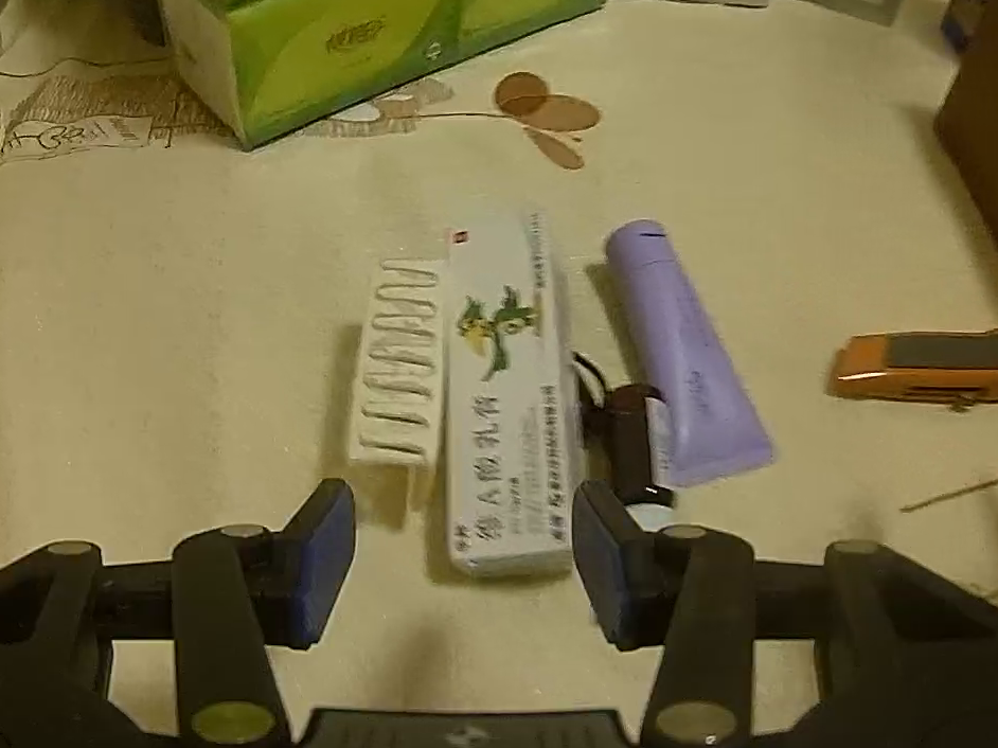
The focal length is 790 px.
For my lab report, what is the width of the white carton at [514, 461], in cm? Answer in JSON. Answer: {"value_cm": 4.1}
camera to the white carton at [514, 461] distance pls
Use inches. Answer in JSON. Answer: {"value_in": 9.6}
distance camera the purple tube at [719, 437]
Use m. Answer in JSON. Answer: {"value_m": 0.282}
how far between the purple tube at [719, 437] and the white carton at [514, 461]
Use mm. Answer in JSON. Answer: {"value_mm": 89}
